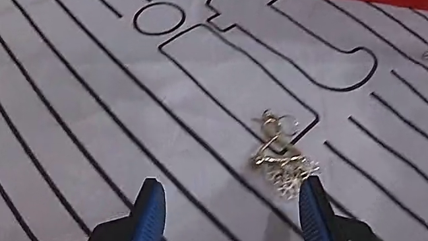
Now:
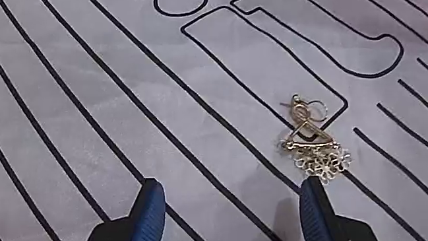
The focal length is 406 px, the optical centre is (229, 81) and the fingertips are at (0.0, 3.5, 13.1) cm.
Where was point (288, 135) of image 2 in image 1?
[259, 149]
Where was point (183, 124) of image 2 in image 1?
[159, 140]
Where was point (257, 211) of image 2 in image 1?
[229, 224]
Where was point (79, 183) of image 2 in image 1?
[62, 198]
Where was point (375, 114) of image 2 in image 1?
[346, 127]
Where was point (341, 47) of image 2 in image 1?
[315, 62]
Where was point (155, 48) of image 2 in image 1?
[134, 67]
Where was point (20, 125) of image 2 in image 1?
[7, 141]
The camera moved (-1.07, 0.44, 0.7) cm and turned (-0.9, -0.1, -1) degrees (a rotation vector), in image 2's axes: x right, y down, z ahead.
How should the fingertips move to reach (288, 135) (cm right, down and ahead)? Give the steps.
Match in image 1: (259, 149)
Lens distortion: small
With the camera's turn undone = (259, 149) rotated by (0.9, 0.1, 1) degrees = (259, 143)
Shift in x = 259 - 288 = -29 px
Pixels from centre = 259 - 229 = 30 px
Depth = (focal length * move right - pixels from centre * move ahead) / shift = (406 * (-1.07) - 30 * 0.7) / (-29) = (-434.42 - 21) / (-29) = -455.42 / (-29) = 15.7 cm
Right of the camera = (x - centre x) * depth / focal length = (288 - 229) * 15.7 / 406 = 2.3 cm
Down from the camera = (y - centre y) * depth / focal length = (135 - 81) * 15.7 / 406 = 2.1 cm
From the fingertips = (right, down, depth) - fingertips = (2.3, 2.1, 15.7) - (0.0, 3.5, 13.1) = (2.3, -1.4, 2.6) cm
Is that point where the fingertips would close? no
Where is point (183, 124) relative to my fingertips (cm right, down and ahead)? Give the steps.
Match in image 1: (159, 140)
Lens distortion: small
With the camera's turn undone = (159, 140) rotated by (0.9, 0.1, 1) degrees = (159, 132)
Shift in x = 159 - 183 = -24 px
Pixels from centre = 159 - 229 = -70 px
Depth = (focal length * move right - pixels from centre * move ahead) / shift = (406 * (-1.07) - (-70) * 0.7) / (-24) = (-434.42 - (-49)) / (-24) = -385.42 / (-24) = 16.1 cm
Right of the camera = (x - centre x) * depth / focal length = (183 - 229) * 16.1 / 406 = -1.8 cm
Down from the camera = (y - centre y) * depth / focal length = (124 - 81) * 16.1 / 406 = 1.7 cm
From the fingertips = (right, down, depth) - fingertips = (-1.8, 1.7, 16.1) - (0.0, 3.5, 13.1) = (-1.8, -1.8, 3.0) cm
Is that point where the fingertips would close? no
